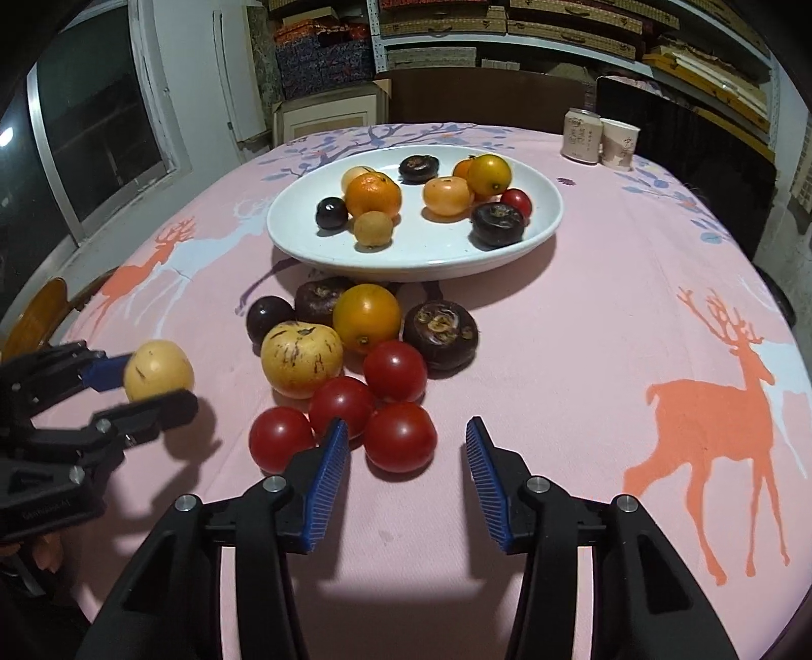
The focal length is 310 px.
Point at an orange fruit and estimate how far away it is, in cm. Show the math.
Location: (365, 312)
Edges: (336, 331), (397, 301)
Span in pixels = sqrt((397 - 336)**2 + (331 - 301)**2) = 68 px
Real span ~ 3.4 cm
Depth = focal length * real span / span in pixels = 310 * 3.4 / 68 = 15.5 cm
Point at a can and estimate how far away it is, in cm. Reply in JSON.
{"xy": [582, 125], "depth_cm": 33.7}
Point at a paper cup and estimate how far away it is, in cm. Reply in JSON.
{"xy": [618, 140], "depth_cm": 33.3}
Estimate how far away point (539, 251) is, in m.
0.227
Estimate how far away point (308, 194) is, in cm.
28.5
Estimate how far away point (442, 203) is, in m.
0.236
